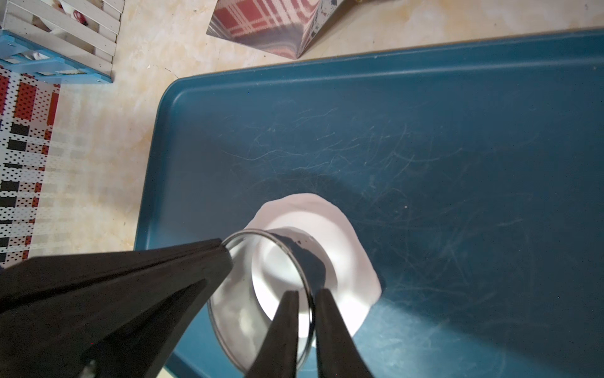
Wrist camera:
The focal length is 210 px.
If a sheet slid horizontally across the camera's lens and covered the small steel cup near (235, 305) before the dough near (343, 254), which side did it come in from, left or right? Left.
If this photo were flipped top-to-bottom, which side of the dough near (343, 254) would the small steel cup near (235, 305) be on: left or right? Left.
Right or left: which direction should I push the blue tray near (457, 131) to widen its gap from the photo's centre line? Right.
